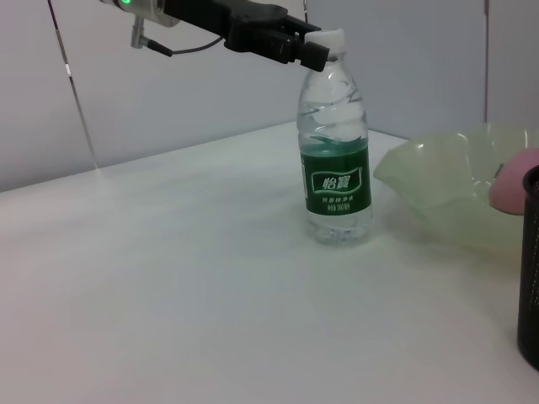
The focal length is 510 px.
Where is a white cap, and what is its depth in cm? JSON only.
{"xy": [332, 39], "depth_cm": 39.5}
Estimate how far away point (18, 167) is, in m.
0.788
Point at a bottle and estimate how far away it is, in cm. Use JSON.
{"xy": [332, 118], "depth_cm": 40.8}
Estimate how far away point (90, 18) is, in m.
0.762
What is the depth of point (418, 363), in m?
0.305
